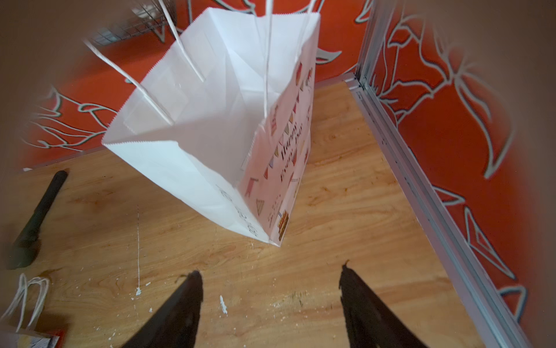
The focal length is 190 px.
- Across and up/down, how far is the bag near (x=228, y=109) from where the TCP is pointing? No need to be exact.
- 0.08m left, 0.02m up
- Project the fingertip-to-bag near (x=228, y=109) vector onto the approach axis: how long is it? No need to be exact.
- 0.28m
